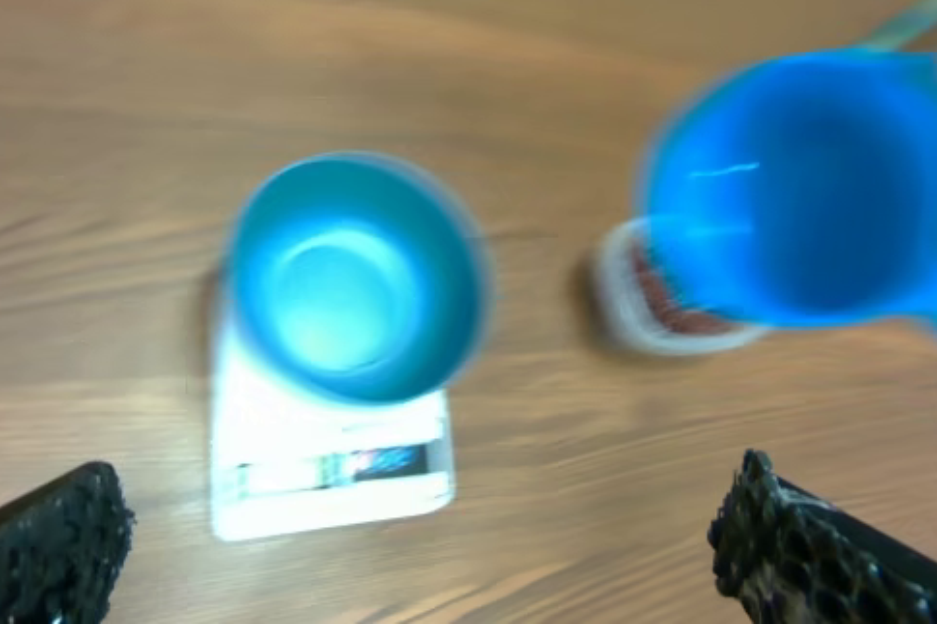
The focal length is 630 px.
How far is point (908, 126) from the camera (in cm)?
19.1
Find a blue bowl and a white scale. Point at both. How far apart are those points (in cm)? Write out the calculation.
Blue bowl: pixel (360, 283), depth ≈ 45.5 cm
White scale: pixel (325, 462), depth ≈ 41.7 cm
Gap across the image ≈ 12.1 cm
Depth gap = 45.5 − 41.7 = 3.8 cm
Straight-line distance = √(gap across the image² + depth gap²) = √(12.1² + 3.8²) = 12.7 cm
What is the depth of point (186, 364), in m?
0.425
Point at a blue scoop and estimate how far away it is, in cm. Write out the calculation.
Pixel: (827, 196)
Edge pixels: (839, 325), (888, 55)
Apparent span = √((888 − 839)² + (325 − 55)²) = 274 px
Real span ≈ 8.3 cm
Distance from the camera = focal length × real span / apparent span = 630 × 8.3 / 274 = 19.1 cm
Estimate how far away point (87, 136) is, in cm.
45.9
